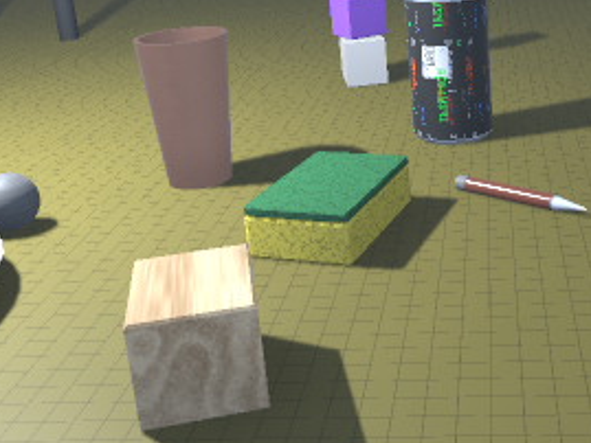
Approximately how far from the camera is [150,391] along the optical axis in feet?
1.350

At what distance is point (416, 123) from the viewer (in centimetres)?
75.1

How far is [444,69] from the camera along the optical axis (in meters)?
0.710

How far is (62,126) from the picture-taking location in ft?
3.020

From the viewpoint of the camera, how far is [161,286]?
0.432m
